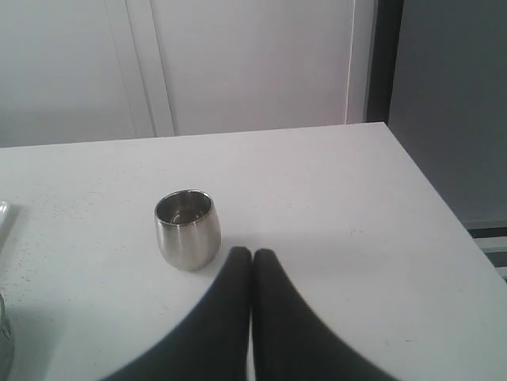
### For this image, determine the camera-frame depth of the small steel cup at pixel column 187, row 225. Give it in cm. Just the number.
42.1

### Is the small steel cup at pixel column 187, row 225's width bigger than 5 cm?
Yep.

